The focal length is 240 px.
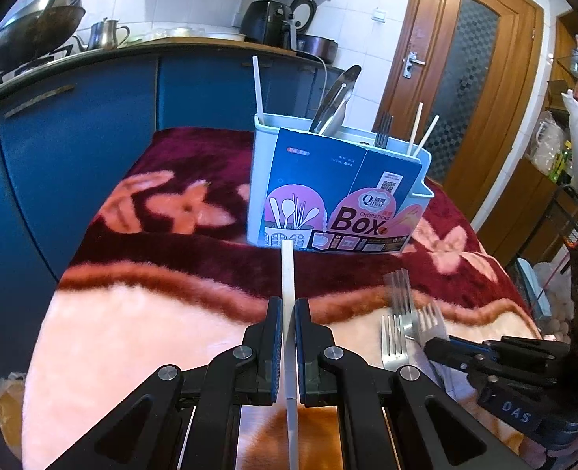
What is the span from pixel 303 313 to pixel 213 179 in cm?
24.7

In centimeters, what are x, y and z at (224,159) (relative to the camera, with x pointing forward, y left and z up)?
(35.0, 9.9, 11.5)

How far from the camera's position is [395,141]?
0.240m

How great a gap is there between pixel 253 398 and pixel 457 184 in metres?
1.642

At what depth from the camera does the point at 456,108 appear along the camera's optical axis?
3.367ft

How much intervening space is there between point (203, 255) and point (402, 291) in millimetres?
180

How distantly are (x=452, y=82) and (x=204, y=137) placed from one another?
1.402 metres

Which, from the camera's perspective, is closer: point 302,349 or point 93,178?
point 302,349

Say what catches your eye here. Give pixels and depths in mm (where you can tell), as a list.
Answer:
- white chopstick (287, 270): 131 mm
- box (335, 191): 190 mm
- kettle (105, 34)

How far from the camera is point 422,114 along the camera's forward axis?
1.150 metres

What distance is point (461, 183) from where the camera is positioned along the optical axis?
48.41 inches

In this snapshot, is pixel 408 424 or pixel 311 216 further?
pixel 311 216

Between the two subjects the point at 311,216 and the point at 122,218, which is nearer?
the point at 311,216

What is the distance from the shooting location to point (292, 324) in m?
0.114

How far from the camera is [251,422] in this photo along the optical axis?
113 mm

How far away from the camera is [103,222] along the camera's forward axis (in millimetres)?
223

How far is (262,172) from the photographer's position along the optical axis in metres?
0.188

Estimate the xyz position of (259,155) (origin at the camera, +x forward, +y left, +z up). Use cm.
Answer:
(17.9, 2.3, 6.1)
